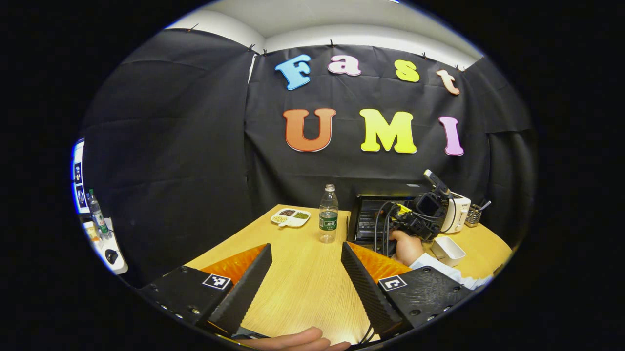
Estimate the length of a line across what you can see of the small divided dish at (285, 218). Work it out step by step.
Actual size ≈ 16.6 cm
Opposite edges: (271, 216), (309, 218)
Apparent size = √((309 − 271)² + (218 − 216)²) = 38 px
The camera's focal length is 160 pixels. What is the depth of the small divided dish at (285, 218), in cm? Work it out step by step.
Depth = focal length × actual size ÷ apparent size = 160 × 16.6 ÷ 38 = 69.9 cm
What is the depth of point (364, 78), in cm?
78.1
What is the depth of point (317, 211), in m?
0.77
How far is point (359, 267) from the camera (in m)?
0.09
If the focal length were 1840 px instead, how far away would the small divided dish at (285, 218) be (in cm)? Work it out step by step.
Depth = focal length × actual size ÷ apparent size = 1840 × 16.6 ÷ 38 = 803.8 cm
